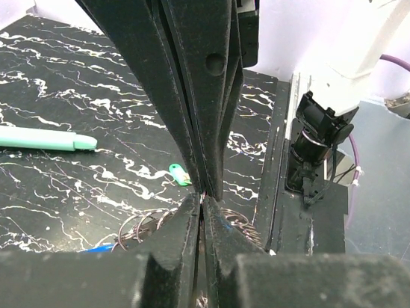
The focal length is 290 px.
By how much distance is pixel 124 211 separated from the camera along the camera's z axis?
0.451 m

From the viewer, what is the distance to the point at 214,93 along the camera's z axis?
12.5 centimetres

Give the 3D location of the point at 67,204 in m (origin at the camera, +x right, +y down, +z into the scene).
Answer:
(-0.212, 0.078, 0.446)

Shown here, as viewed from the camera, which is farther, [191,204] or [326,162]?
[326,162]

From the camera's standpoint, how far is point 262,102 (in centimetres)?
67.9

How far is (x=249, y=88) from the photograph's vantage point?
2.324 ft

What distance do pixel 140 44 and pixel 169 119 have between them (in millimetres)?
36

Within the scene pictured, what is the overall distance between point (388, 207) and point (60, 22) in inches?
35.31

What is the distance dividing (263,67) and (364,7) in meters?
0.440

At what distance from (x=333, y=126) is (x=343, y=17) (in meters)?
0.345

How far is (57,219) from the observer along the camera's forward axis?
0.428m

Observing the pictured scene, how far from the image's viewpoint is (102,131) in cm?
55.5

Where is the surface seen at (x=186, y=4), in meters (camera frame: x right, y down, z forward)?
(-0.006, -0.049, 0.098)

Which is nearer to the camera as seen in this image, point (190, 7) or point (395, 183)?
point (190, 7)

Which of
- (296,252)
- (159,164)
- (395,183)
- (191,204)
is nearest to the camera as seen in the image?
(191,204)

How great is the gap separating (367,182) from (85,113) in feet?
1.864

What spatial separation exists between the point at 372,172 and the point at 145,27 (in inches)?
23.55

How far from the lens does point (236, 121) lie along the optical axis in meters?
0.625

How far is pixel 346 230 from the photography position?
0.480 meters

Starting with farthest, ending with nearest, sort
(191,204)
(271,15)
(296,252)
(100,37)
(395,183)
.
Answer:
(100,37) > (271,15) > (395,183) > (296,252) > (191,204)

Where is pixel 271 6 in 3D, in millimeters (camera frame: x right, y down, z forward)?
(150, -333, 669)

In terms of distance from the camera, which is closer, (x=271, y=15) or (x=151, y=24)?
(x=151, y=24)

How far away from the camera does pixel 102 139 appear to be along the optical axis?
1.776ft
